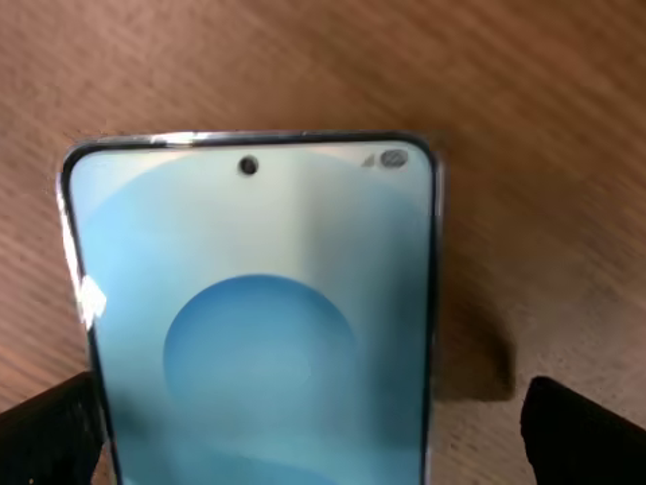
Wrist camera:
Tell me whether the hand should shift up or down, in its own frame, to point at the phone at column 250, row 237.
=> Up.
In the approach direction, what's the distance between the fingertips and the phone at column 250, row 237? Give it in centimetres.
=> 0.8cm.
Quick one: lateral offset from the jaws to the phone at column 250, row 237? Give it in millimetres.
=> Left 13mm.
